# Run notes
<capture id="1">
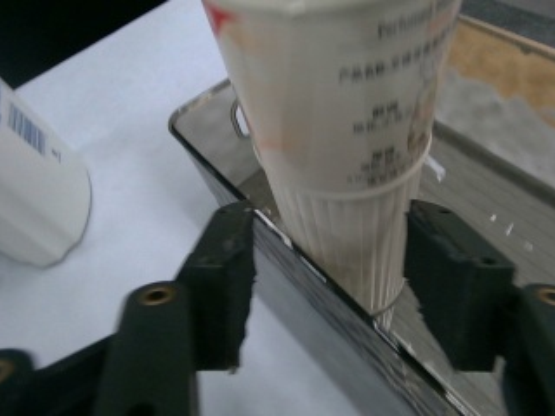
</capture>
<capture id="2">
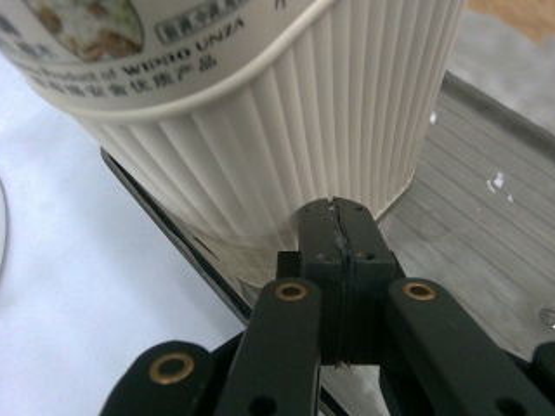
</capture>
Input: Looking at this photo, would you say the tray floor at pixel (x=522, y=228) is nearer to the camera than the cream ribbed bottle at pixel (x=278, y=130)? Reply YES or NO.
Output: NO
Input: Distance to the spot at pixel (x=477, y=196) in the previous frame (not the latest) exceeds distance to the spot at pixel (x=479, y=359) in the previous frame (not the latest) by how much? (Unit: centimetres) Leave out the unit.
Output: 14.3
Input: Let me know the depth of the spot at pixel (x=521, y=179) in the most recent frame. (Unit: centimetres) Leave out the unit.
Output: 16.0
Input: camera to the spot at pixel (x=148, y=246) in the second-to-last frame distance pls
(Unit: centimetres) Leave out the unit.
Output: 24.5
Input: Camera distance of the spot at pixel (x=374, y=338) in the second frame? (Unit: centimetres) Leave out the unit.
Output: 7.7
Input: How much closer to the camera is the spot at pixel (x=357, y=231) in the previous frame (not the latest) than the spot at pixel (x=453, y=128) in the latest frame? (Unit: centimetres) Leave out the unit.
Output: 7.1
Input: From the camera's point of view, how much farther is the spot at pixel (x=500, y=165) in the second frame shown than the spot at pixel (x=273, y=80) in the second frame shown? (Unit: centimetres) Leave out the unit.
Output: 10.4
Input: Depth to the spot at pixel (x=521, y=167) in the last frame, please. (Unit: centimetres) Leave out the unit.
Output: 16.3
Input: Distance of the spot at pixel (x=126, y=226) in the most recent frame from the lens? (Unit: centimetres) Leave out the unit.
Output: 18.2
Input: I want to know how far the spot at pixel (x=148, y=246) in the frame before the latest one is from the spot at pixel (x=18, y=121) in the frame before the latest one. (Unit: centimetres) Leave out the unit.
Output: 10.2
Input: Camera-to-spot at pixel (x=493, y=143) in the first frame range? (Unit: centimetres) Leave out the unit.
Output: 22.5
